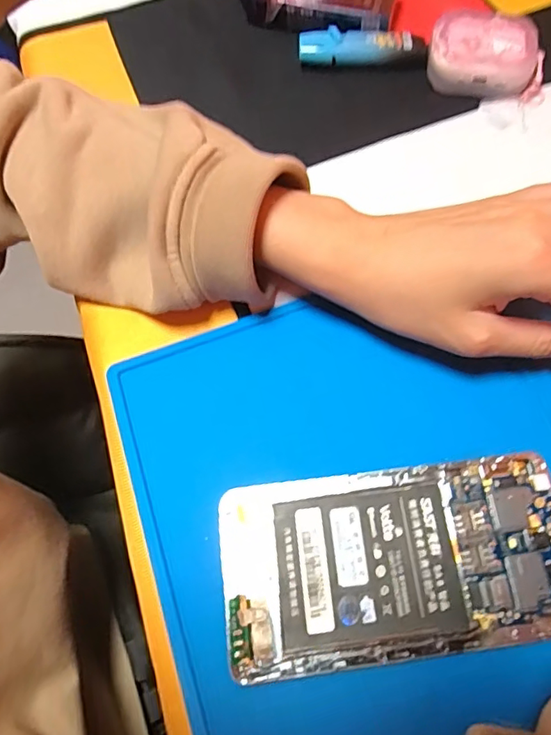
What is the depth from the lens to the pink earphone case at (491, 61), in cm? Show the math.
Opposite edges: (427, 55), (543, 55)
Physical span parallel to the image plane: about 7.4 cm
Apparent span = 543 - 427 = 116 px
Focal length: about 510 px
Depth = focal length * physical span / apparent span = 510 * 7.4 / 116 = 32.5 cm
